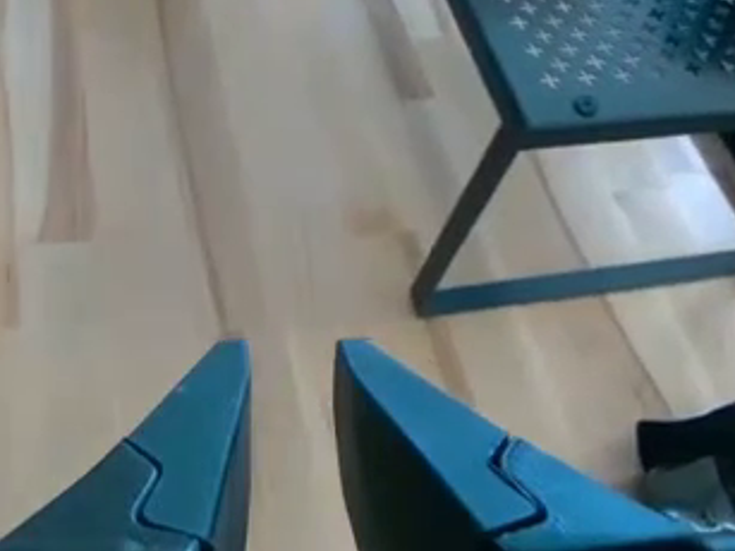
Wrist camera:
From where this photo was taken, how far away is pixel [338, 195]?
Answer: Approx. 45.3 cm
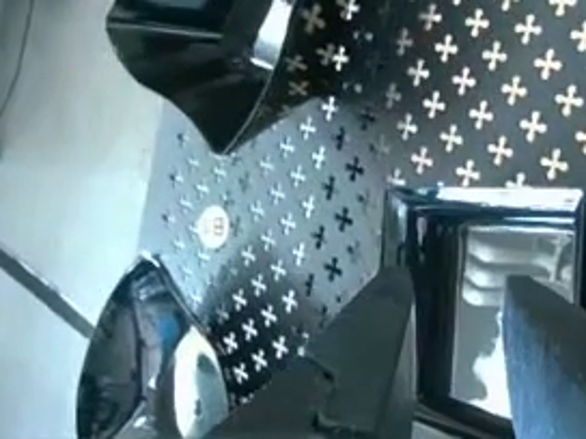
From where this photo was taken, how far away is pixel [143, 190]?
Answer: Approx. 213.6 cm
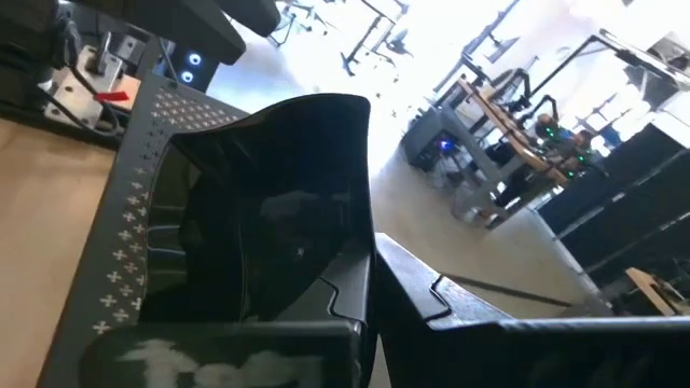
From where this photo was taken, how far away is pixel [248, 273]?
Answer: Approx. 13.5 cm
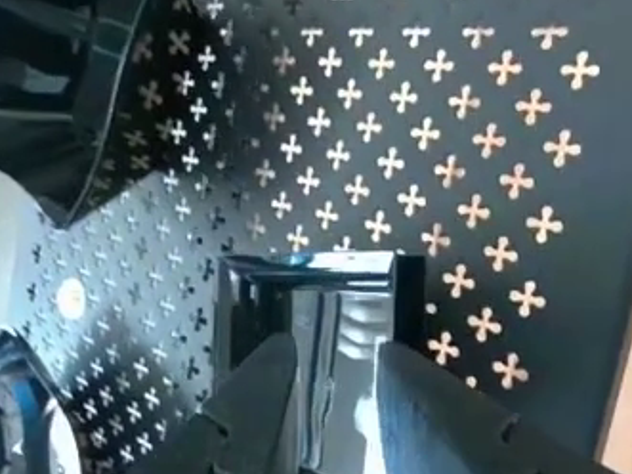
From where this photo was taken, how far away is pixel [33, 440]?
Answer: Approx. 20.7 cm
